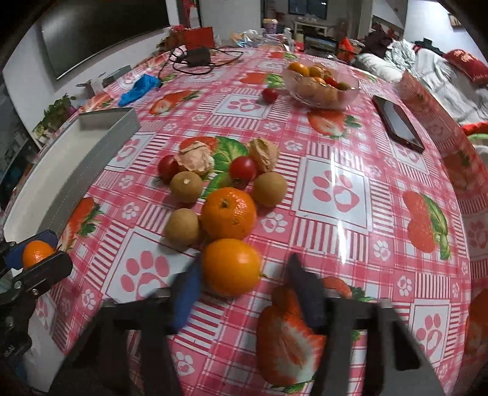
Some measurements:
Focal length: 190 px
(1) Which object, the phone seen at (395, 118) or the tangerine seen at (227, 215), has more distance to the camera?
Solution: the phone
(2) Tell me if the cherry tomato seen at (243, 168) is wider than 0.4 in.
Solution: yes
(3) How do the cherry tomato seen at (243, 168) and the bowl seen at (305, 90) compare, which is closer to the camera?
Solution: the cherry tomato
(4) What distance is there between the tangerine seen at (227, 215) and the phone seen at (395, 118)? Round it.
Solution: approx. 33 cm
